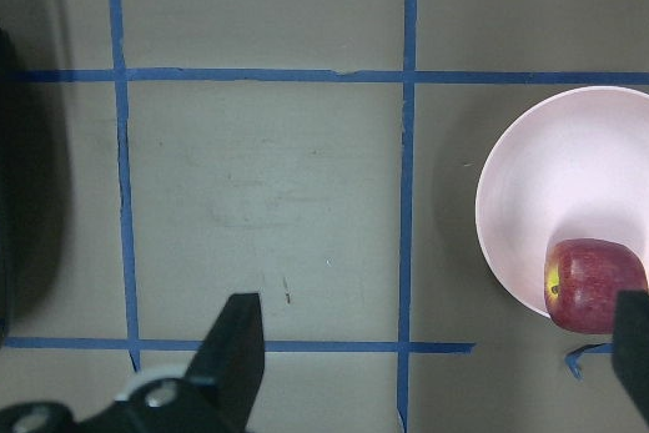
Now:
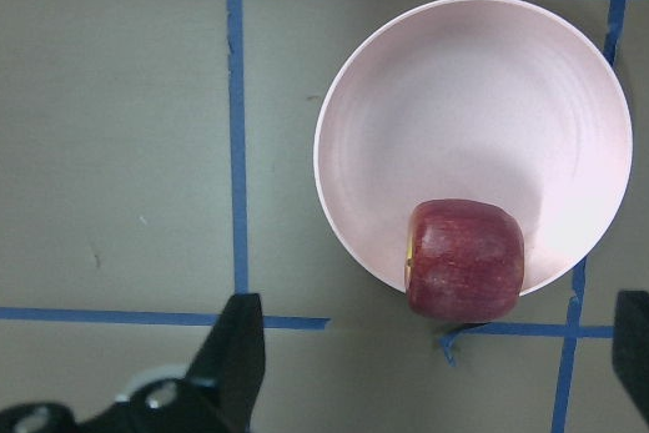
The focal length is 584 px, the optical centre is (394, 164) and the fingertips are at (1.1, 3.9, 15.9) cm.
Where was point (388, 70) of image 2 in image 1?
[527, 142]
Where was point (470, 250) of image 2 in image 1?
[610, 274]
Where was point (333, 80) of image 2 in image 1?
[490, 151]
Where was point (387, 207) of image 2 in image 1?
[528, 247]
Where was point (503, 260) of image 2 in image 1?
[634, 281]
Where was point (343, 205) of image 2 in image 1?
[496, 245]
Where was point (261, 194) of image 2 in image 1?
[423, 240]
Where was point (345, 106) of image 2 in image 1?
[496, 170]
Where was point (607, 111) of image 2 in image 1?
out of view
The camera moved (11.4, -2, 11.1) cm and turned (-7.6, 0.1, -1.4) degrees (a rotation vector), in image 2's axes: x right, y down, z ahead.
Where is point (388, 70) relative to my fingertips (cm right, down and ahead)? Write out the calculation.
In image 1: (527, 142)
Lens distortion: small
Corrected for the turn = (527, 142) rotated by (7.6, -0.1, 1.4) degrees = (529, 67)
Parallax in x = 529 - 388 = 141 px
Pixels from centre = 529 - 394 = 135 px
Depth = (focal length * move right - pixels from centre * move ahead) / parallax = (584 * 11.4 - 135 * 11.1) / 141 = (6657.6 - 1498.5) / 141 = 5159.1 / 141 = 36.6 cm
Right of the camera = (x - centre x) * depth / focal length = (388 - 394) * 36.6 / 584 = -0.4 cm
Down from the camera = (y - centre y) * depth / focal length = (70 - 164) * 36.6 / 584 = -5.9 cm
Offset = (right, down, depth) - fingertips = (-0.4, -5.9, 36.6) - (1.1, 3.9, 15.9) = (-1.5, -9.8, 20.7) cm
Between the fingers? no
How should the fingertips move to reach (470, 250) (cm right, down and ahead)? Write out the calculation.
In image 1: (610, 274)
Lens distortion: small
Corrected for the turn = (610, 274) rotated by (7.6, -0.1, 1.4) degrees = (604, 200)
Parallax in x = 604 - 470 = 134 px
Pixels from centre = 604 - 394 = 210 px
Depth = (focal length * move right - pixels from centre * move ahead) / parallax = (584 * 11.4 - 210 * 11.1) / 134 = (6657.6 - 2331) / 134 = 4326.6 / 134 = 32.3 cm
Right of the camera = (x - centre x) * depth / focal length = (470 - 394) * 32.3 / 584 = 4.2 cm
Down from the camera = (y - centre y) * depth / focal length = (250 - 164) * 32.3 / 584 = 4.8 cm
Offset = (right, down, depth) - fingertips = (4.2, 4.8, 32.3) - (1.1, 3.9, 15.9) = (3.1, 0.9, 16.4) cm
Between the fingers? no
